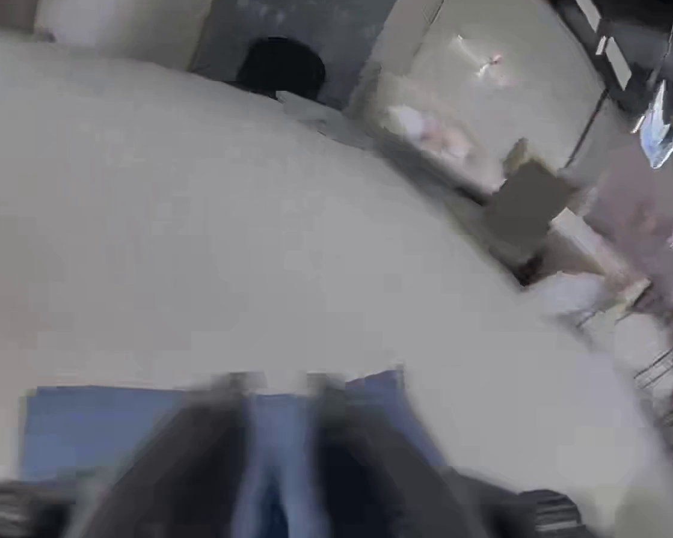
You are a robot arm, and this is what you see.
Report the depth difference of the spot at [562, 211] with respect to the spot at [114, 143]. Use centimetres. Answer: approximately 86.4cm
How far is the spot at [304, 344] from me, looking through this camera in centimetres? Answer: approximately 27.5cm
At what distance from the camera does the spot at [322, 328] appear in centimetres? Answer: approximately 30.1cm
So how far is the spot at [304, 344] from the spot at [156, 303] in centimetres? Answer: approximately 12.1cm
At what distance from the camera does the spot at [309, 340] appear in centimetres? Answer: approximately 28.2cm
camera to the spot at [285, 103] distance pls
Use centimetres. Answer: approximately 117.3cm
